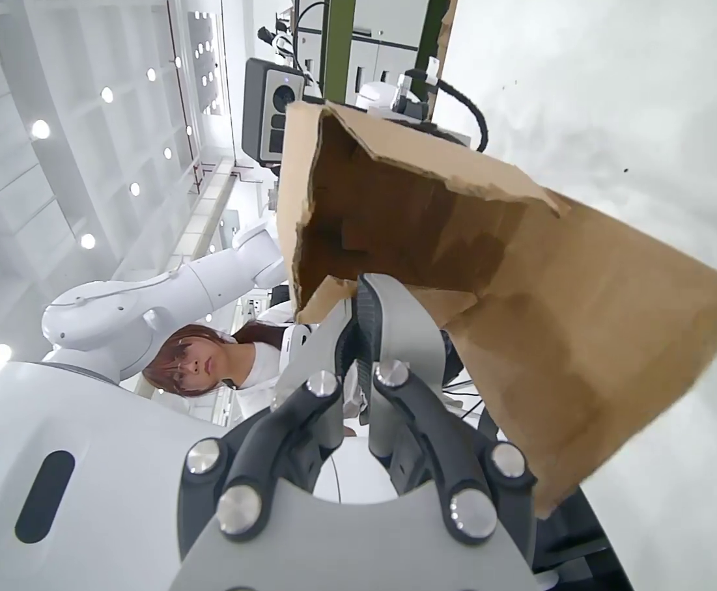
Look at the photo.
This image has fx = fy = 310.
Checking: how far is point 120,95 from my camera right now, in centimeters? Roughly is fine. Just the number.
450
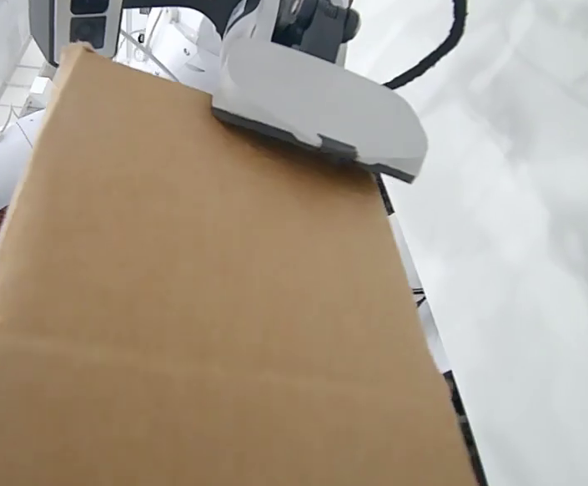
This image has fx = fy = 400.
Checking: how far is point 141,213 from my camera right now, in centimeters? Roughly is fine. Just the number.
7
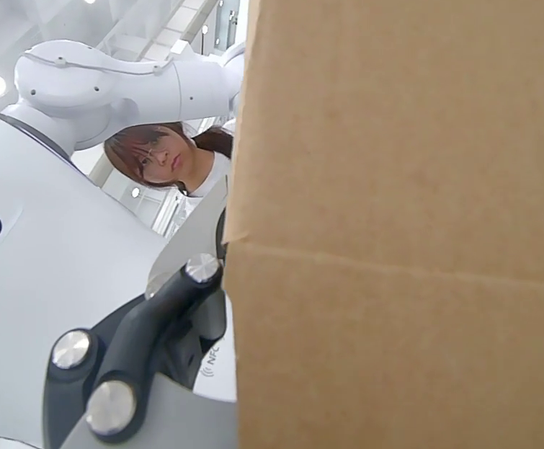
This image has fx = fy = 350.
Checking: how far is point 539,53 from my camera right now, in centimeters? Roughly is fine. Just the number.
7
